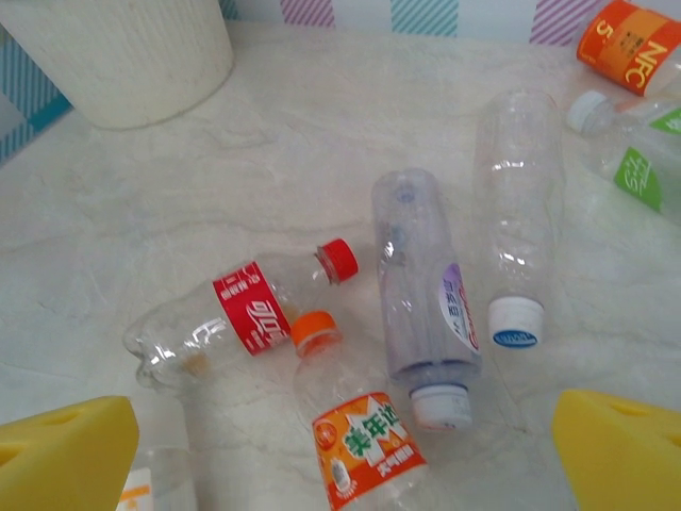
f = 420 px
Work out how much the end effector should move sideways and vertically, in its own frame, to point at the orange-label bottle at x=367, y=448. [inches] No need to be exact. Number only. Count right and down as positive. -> (1, 4)
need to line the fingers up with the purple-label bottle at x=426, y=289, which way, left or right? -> right
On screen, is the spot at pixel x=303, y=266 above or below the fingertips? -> above
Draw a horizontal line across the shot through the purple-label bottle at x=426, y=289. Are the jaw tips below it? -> yes
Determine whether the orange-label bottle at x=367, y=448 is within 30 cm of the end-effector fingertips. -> yes
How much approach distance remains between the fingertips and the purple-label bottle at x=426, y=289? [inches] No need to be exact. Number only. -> 6
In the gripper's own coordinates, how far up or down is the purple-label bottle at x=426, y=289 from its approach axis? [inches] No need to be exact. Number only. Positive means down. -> 2
